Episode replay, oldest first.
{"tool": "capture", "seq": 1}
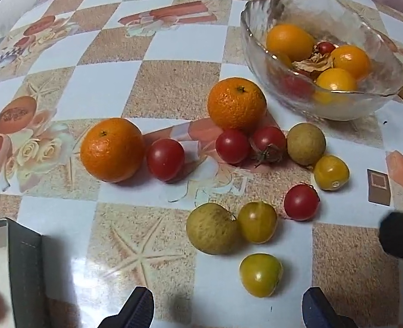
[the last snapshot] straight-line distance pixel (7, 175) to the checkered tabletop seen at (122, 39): 6.3 inches
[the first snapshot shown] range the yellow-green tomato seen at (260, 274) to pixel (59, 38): 12.2 inches
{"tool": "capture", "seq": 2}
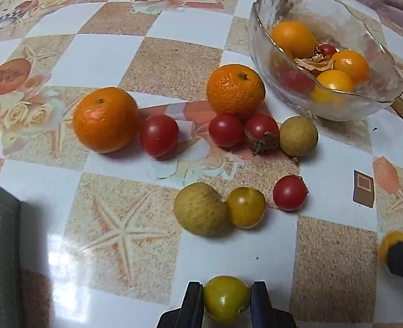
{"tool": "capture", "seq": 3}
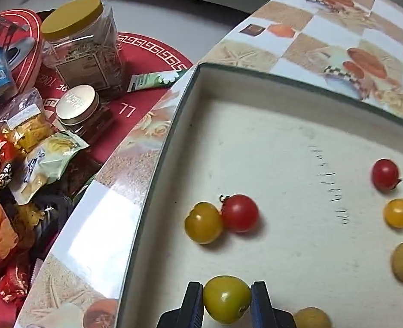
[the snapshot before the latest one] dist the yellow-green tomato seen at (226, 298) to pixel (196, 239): 1.7 inches
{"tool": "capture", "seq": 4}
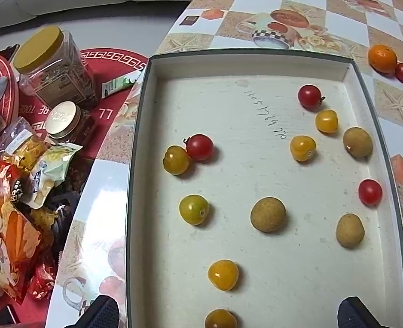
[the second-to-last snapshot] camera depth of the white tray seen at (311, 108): 7.6 inches
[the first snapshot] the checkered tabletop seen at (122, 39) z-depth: 9.2 inches
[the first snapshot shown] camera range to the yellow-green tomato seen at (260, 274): 4.5 inches
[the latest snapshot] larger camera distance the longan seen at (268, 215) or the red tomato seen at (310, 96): the red tomato
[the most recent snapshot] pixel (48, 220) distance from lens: 14.3 inches
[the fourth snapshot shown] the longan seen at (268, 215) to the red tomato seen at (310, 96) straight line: 4.9 inches
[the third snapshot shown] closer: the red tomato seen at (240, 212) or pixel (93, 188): the red tomato seen at (240, 212)
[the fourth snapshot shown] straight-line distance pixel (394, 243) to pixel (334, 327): 3.3 inches
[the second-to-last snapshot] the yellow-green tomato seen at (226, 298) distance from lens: 4.0 inches
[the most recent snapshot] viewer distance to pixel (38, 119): 22.0 inches
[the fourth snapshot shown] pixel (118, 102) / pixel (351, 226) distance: 19.3 inches
